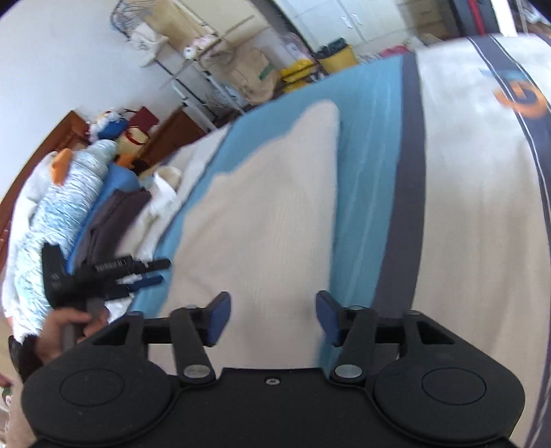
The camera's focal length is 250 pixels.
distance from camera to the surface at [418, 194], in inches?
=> 8.3 in
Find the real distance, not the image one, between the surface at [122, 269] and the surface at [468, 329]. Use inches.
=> 12.4 in
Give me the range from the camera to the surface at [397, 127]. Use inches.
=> 10.7 in
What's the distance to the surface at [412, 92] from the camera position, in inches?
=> 11.4 in
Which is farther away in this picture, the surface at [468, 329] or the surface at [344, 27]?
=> the surface at [344, 27]
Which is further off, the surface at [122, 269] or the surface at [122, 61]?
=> the surface at [122, 61]
